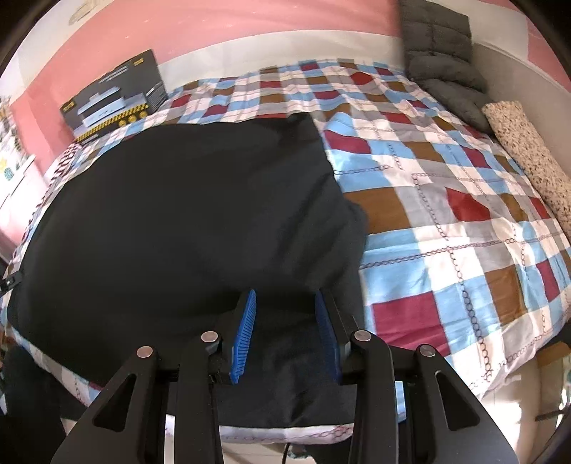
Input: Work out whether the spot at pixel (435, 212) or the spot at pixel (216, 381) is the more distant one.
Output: spot at pixel (435, 212)
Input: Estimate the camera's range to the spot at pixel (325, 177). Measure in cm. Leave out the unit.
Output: 18.4
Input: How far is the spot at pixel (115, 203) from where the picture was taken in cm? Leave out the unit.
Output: 16.5
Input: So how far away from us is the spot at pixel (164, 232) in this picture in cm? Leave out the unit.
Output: 15.4
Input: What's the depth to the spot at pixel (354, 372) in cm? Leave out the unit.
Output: 6.1
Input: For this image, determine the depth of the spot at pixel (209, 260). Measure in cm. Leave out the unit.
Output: 13.9
